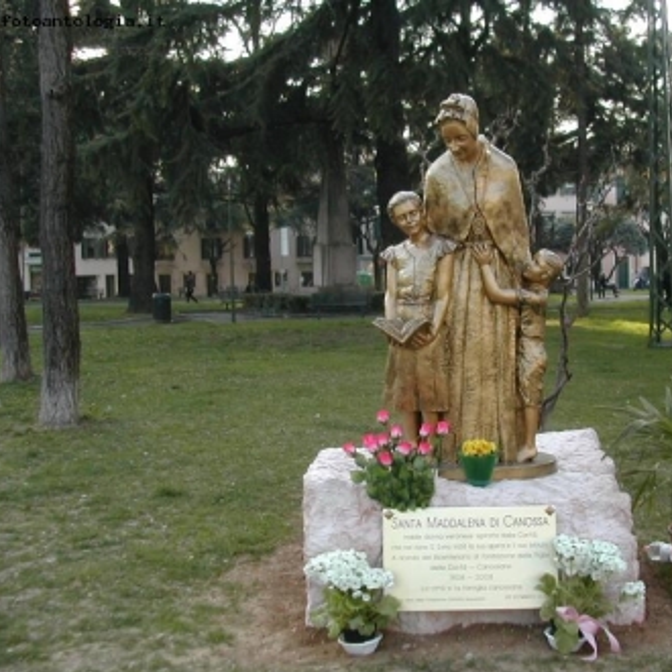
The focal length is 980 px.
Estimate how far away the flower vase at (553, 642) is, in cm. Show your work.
Opposite edges: (542, 632), (583, 645)
Actual span ≈ 21.0 cm
Apparent span = √((583 − 542)² + (645 − 632)²) = 43 px
Depth = focal length × actual span ÷ apparent span = 980 × 21.0 ÷ 43 = 478.6 cm
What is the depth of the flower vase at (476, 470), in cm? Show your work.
Opposite edges: (460, 461), (496, 461)
Actual span ≈ 19.2 cm
Apparent span = 496 − 460 = 36 px
Depth = focal length × actual span ÷ apparent span = 980 × 19.2 ÷ 36 = 522.7 cm
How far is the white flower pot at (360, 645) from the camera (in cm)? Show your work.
Opposite edges: (337, 640), (382, 639)
Actual span ≈ 21.7 cm
Apparent span = √((382 − 337)² + (640 − 639)²) = 45 px
Depth = focal length × actual span ÷ apparent span = 980 × 21.7 ÷ 45 = 472.6 cm
